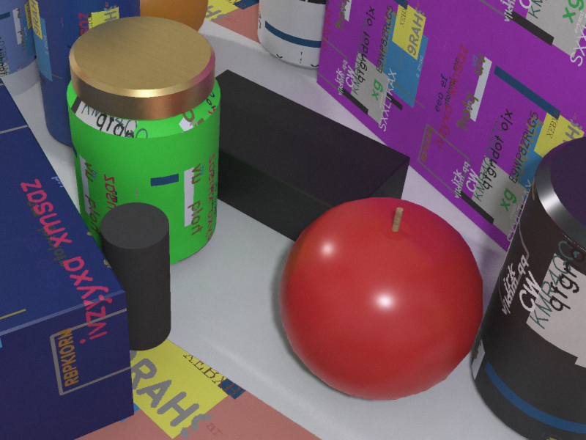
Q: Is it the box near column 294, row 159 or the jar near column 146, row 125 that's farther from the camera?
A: box
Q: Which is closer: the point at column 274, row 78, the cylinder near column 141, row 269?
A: cylinder near column 141, row 269
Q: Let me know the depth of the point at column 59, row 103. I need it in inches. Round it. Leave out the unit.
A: 17
